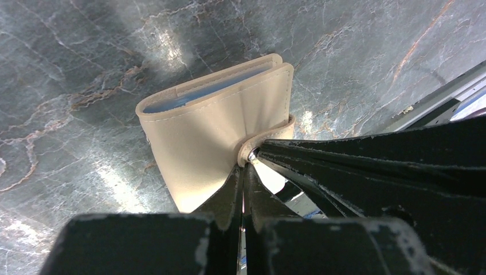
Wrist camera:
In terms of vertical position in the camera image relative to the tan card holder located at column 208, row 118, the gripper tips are further down.
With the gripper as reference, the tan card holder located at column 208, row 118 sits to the left.
